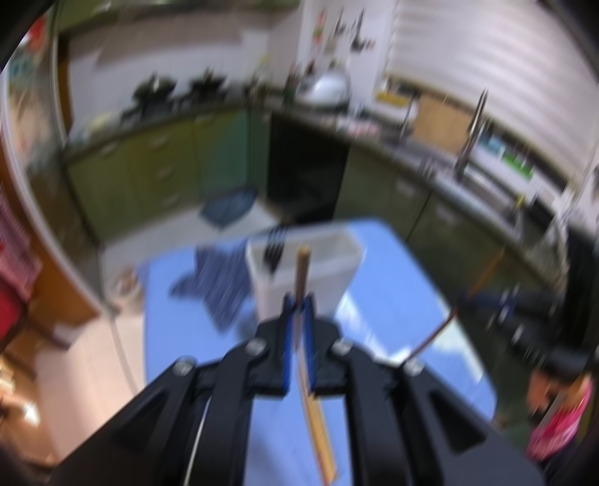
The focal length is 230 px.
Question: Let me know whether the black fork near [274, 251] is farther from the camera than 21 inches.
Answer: no

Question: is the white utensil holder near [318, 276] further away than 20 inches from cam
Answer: no

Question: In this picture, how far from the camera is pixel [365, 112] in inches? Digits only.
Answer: 50.9

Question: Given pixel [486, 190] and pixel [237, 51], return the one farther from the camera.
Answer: pixel [237, 51]

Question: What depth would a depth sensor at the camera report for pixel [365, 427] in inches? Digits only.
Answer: 1.7

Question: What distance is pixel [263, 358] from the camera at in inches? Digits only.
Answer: 3.0

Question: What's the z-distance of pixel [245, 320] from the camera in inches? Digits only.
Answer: 14.5

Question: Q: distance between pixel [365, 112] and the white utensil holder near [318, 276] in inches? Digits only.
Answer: 56.8

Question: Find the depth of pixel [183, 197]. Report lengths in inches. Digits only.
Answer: 59.3

